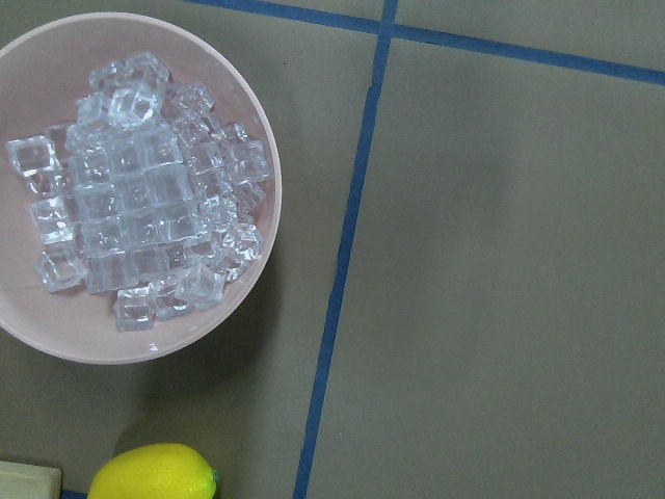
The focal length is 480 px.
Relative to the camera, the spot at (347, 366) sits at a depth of 0.371 metres.
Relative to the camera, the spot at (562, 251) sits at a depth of 0.365 metres.
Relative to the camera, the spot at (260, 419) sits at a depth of 0.373 metres.
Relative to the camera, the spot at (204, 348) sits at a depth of 0.373 metres.
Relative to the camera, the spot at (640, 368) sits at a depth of 0.366 metres.
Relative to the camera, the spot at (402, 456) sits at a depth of 0.372 metres.
